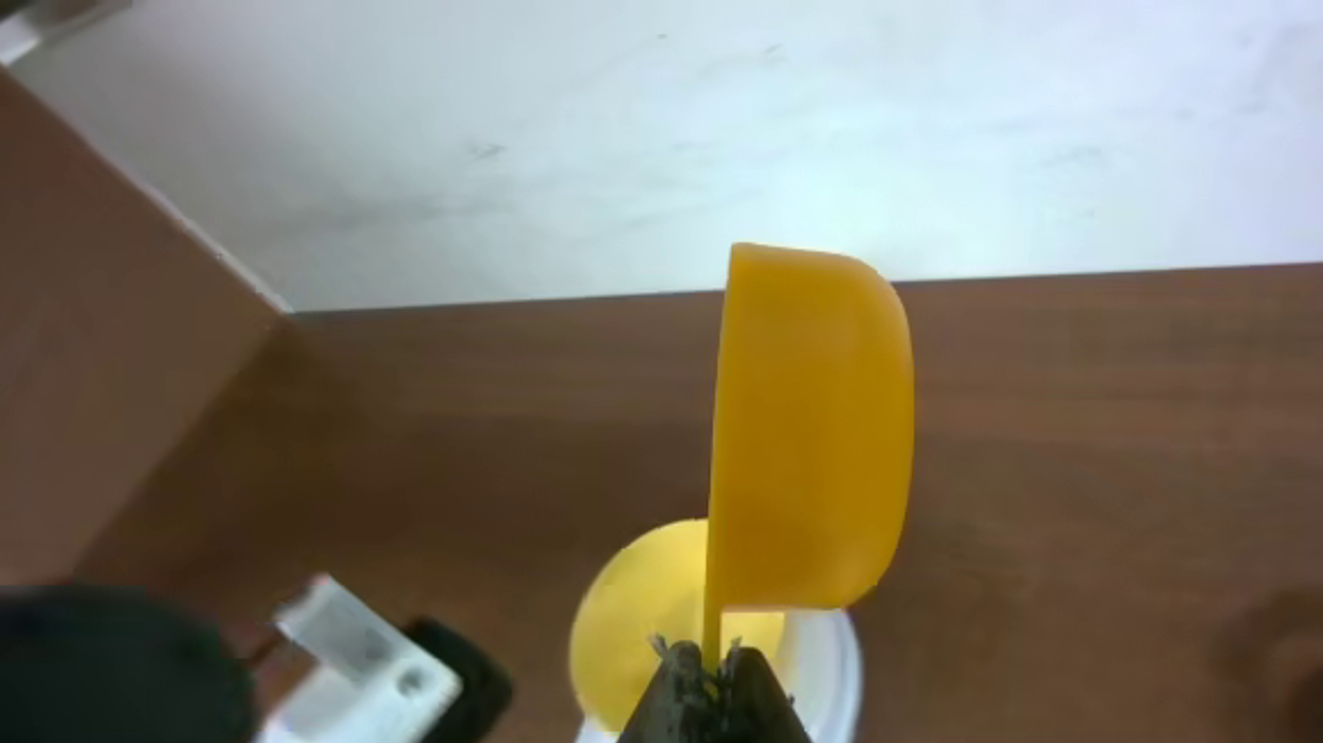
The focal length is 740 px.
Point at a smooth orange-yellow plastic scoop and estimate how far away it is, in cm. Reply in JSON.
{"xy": [814, 373], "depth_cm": 10.1}
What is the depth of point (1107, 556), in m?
0.400
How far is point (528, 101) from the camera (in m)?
0.579
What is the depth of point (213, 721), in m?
0.153
